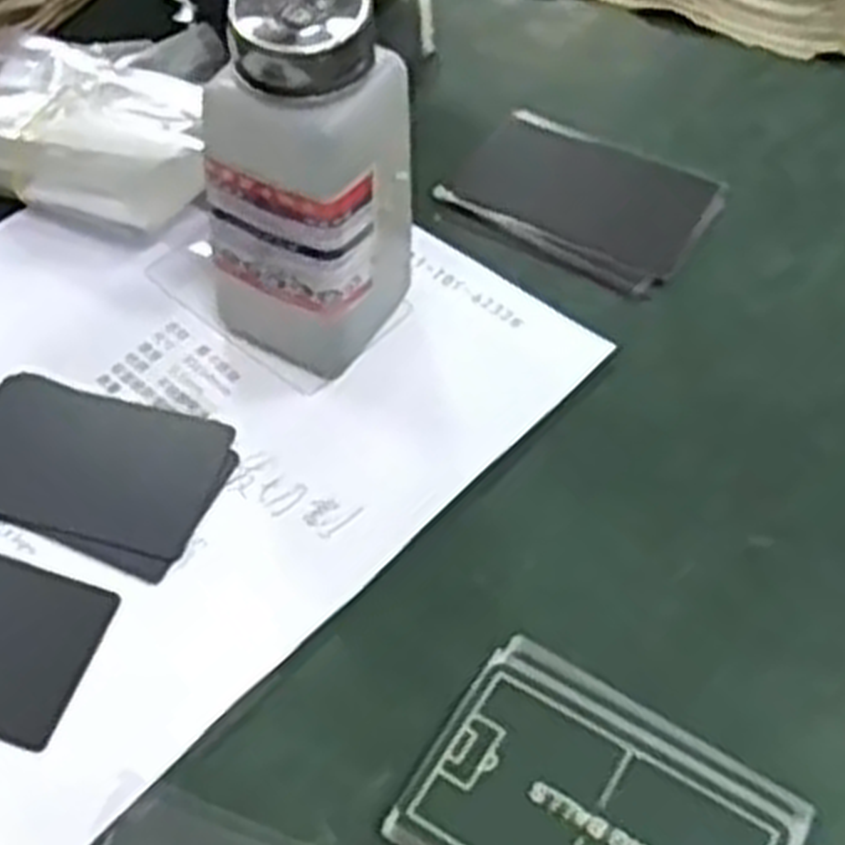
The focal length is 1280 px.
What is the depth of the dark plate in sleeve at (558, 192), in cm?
48.3
